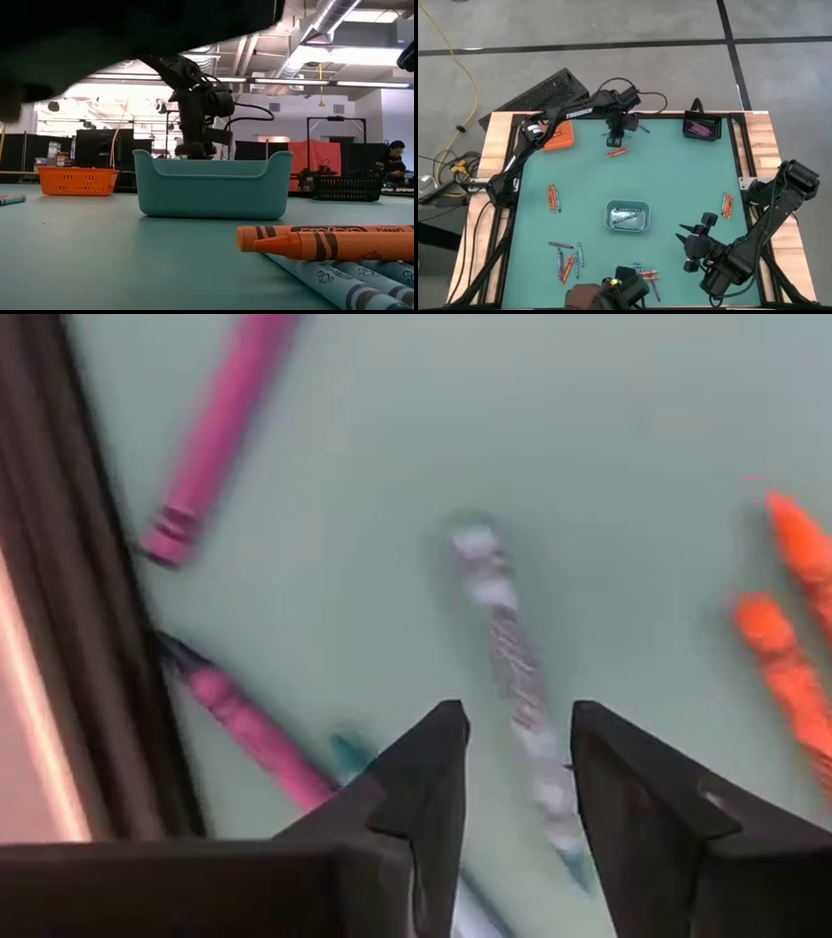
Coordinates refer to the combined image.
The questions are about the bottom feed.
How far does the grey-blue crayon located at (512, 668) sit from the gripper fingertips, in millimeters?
I'd put it at 15 millimeters.
